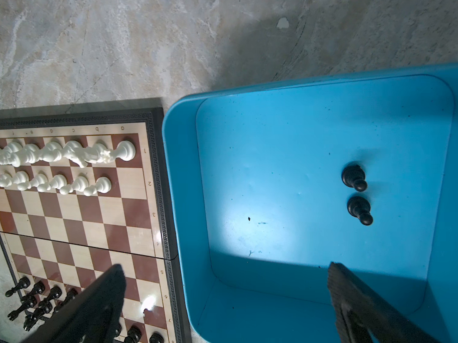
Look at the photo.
1. Which way should the black pawn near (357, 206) slide to reach the nearer side edge of the photo, left or right?
Right
2. Sliding the camera sideways to get the black pawn out of the shot quickest, which way should it move, right or left?
Left
